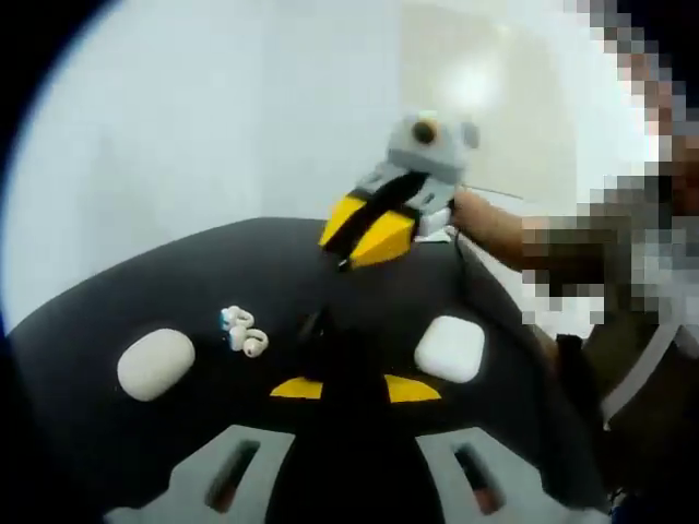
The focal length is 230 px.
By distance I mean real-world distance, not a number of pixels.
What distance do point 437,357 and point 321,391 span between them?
79 mm

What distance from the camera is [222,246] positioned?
16.17 inches

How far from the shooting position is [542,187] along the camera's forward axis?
21.57 inches

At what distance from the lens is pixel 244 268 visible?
0.979 feet

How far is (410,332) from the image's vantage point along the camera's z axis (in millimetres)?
179

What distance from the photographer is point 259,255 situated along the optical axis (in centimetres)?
35.2

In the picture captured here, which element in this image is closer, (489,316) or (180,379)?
(180,379)

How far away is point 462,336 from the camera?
0.14 meters

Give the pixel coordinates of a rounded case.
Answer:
[155, 361]

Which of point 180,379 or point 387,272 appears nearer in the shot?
point 180,379

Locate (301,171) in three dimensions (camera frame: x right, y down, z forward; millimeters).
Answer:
(-179, -317, 697)

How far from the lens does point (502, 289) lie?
10.45 inches

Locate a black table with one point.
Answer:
[141,288]

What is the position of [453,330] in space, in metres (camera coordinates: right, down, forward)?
(0.069, 0.043, 0.150)

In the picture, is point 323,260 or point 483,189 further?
point 483,189

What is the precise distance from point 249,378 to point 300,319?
0.08 metres

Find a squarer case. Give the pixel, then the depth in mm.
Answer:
(451, 347), 134 mm

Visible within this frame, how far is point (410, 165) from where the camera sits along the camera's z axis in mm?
206

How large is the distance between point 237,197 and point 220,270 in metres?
0.47

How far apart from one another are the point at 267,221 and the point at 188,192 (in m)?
0.28
